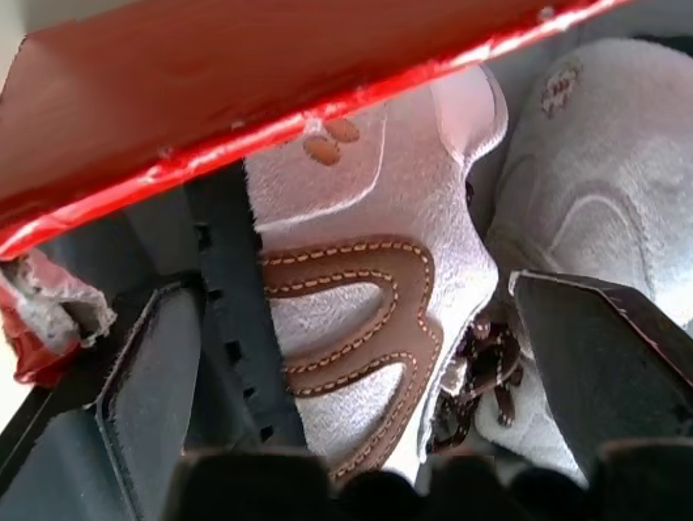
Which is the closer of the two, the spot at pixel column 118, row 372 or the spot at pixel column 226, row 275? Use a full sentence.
From the camera's viewpoint, the closer of the spot at pixel column 118, row 372 and the spot at pixel column 226, row 275 is the spot at pixel column 118, row 372.

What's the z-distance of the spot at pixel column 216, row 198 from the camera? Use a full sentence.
From the lens, the spot at pixel column 216, row 198 is about 8.6 centimeters away.

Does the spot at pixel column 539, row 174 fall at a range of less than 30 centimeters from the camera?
Yes

